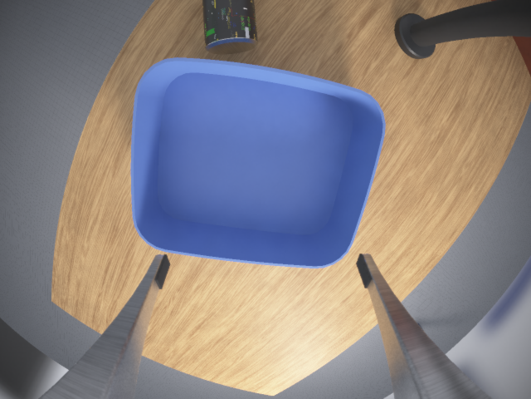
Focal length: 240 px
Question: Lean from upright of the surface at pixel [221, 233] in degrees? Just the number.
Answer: 0

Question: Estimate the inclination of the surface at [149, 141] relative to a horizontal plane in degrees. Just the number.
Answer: 90

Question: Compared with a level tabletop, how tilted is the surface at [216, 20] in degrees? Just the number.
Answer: 26

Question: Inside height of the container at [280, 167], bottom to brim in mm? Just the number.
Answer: 97

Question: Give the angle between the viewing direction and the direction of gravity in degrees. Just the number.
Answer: 22

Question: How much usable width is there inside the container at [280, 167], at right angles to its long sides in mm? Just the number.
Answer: 252

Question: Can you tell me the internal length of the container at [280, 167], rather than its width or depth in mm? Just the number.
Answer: 313

